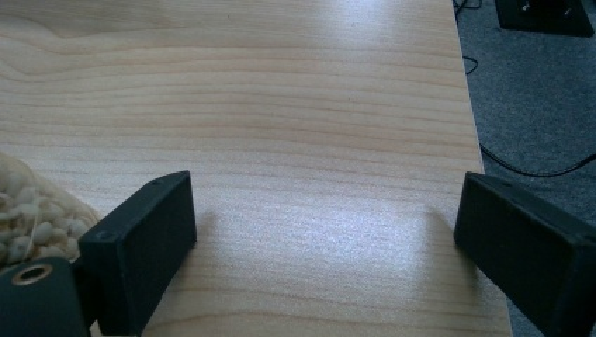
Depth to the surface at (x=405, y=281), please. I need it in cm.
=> 9.4 cm
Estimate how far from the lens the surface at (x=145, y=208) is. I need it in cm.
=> 6.8 cm
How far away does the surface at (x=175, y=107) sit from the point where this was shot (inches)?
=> 5.0 in
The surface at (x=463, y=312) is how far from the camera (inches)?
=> 3.5 in
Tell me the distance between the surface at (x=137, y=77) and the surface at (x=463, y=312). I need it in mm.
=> 152 mm
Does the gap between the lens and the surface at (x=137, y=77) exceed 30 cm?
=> no
